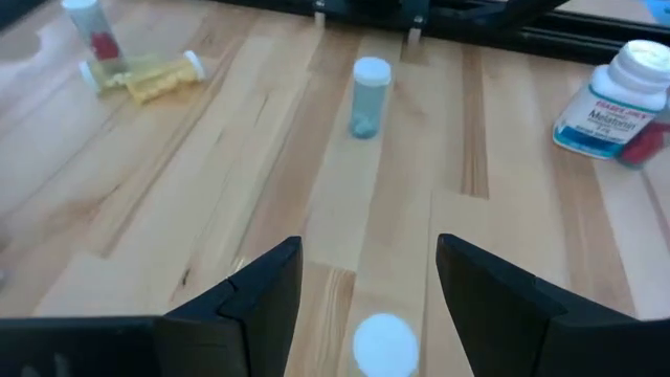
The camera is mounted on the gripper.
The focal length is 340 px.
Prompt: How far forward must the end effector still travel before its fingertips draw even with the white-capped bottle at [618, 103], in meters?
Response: Roughly 0.16 meters.

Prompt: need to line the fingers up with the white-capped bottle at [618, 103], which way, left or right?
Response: Right, judging by the image.

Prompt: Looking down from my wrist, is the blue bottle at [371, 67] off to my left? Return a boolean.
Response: false

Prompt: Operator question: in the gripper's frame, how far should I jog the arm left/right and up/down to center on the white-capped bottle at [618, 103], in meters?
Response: Move the gripper 0.20 meters to the right and 0.03 meters up.

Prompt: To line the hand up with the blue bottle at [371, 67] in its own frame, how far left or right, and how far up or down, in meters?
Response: Aligning the claw with the blue bottle at [371, 67] in the gripper's frame takes 0.01 meters to the right and 0.06 meters up.

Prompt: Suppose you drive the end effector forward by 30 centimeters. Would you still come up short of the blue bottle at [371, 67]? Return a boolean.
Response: false

